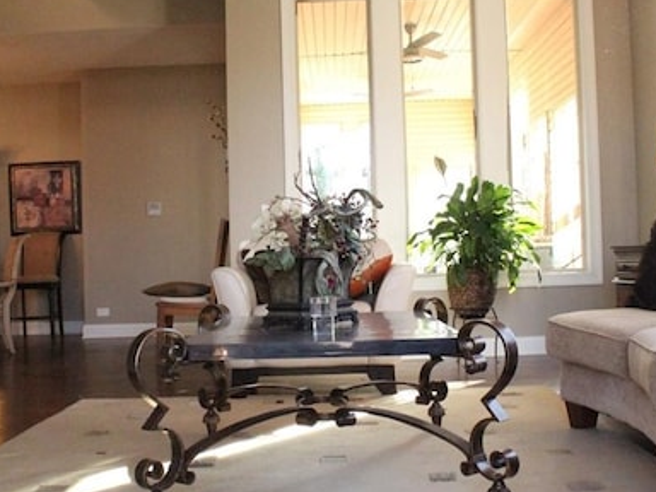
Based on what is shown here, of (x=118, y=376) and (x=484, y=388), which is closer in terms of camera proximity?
(x=484, y=388)

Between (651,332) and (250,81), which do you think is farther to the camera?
(250,81)

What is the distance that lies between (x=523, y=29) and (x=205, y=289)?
9.84 feet

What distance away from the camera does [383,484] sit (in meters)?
2.53

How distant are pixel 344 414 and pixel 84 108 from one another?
664 cm

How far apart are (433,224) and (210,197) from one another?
3.34 m

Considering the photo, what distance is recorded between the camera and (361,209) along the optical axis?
289 cm

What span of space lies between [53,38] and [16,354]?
8.89 feet

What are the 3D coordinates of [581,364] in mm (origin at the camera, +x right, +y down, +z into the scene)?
(961, 450, 3079)

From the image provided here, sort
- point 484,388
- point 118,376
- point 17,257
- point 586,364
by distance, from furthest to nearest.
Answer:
1. point 17,257
2. point 118,376
3. point 484,388
4. point 586,364

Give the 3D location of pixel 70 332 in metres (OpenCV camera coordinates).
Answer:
(-2.80, 0.94, 8.72)

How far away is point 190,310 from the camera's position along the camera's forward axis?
5.51 meters

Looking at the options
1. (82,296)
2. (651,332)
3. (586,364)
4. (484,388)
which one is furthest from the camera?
(82,296)

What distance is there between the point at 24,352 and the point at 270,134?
300cm

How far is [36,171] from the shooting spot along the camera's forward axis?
29.0 ft

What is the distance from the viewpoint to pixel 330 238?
282 cm

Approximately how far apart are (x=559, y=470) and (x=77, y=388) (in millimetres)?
3053

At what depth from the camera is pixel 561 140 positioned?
590cm

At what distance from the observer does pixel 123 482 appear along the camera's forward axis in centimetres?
263

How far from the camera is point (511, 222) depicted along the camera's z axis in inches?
204

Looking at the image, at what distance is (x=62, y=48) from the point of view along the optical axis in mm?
7273

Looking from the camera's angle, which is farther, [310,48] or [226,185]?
[226,185]

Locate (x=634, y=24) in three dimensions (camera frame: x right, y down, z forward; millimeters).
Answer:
(2121, -1531, 5658)
